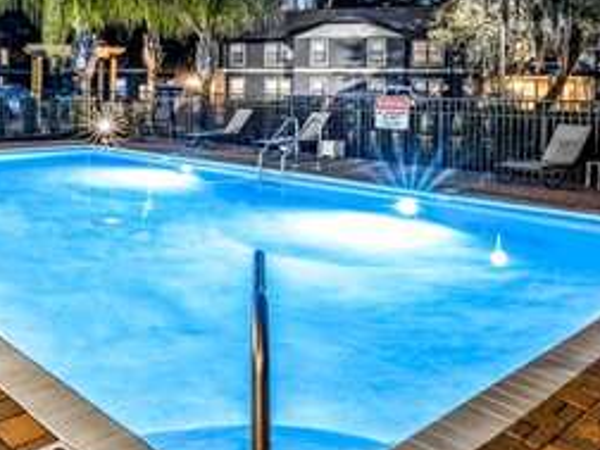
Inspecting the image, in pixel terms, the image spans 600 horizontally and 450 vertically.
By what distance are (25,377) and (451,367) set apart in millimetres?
2966

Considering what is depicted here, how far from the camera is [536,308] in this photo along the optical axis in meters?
6.24

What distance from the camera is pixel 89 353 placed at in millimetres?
5185

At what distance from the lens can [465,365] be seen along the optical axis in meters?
5.21

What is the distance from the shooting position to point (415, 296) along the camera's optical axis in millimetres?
6453

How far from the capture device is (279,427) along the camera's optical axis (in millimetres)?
4160

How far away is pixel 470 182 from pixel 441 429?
8235mm

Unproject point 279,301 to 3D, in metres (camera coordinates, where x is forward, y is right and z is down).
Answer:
(6.29, -0.18, 0.64)

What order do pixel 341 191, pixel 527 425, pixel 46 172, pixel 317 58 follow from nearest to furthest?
pixel 527 425, pixel 341 191, pixel 46 172, pixel 317 58

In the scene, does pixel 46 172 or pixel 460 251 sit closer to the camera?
pixel 460 251

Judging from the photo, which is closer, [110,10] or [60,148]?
[60,148]

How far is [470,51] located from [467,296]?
19896mm

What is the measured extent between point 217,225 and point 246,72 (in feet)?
115

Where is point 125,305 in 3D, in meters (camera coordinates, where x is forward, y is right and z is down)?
(6.14, -1.45, 0.67)

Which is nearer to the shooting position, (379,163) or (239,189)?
(239,189)

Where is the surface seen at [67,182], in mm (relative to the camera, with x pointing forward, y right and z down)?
(12102, -3820, -705)

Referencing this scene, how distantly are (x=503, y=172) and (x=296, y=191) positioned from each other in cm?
332

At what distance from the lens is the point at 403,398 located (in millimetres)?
4755

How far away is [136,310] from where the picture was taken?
238 inches

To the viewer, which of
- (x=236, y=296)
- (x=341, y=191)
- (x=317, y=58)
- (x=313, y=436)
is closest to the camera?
(x=313, y=436)

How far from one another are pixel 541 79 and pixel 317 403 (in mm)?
30883

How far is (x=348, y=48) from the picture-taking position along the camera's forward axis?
4014 centimetres

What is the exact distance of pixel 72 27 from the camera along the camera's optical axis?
59.9 ft
